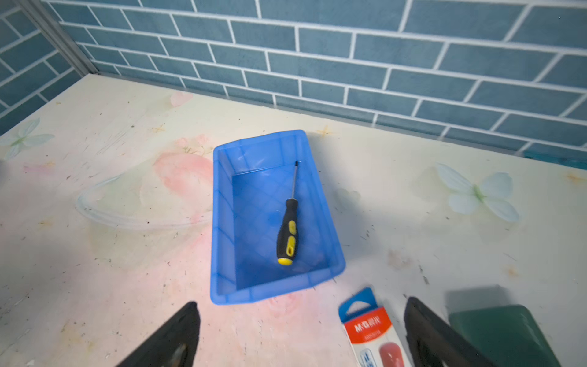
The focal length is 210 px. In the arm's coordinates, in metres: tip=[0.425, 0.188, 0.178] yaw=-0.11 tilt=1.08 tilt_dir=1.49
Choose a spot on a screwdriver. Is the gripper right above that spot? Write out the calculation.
Screwdriver: pixel (288, 231)
Where the gripper would land: (304, 329)
Offset right in the picture ≈ -0.018 m
Offset up in the picture ≈ 0.097 m
Picture right, in the arm's axes = (cos(yaw), sin(yaw)) = (cos(-0.11), sin(-0.11)) = (0.994, -0.110)
Picture up, in the arm's axes = (-sin(yaw), cos(yaw)) = (0.110, 0.994)
Move = offset right · picture right + offset up · picture up = -0.018 · (0.994, -0.110) + 0.097 · (0.110, 0.994) = (-0.007, 0.098) m
New position = tip + move = (0.425, 0.188) + (-0.007, 0.098) = (0.418, 0.286) m
Length of the move = √((-0.007)² + 0.098²) = 0.098 m
Lined up (within 0.02 m)? 0.098 ≥ 0.02, so no
